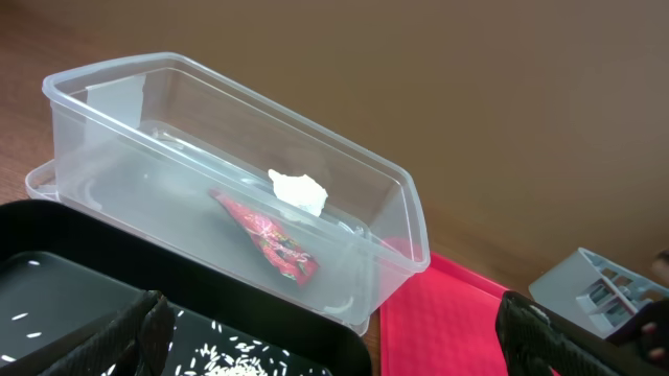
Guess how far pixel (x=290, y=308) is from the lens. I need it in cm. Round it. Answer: 25 cm.
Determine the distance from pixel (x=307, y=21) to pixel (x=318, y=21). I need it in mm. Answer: 16 mm.
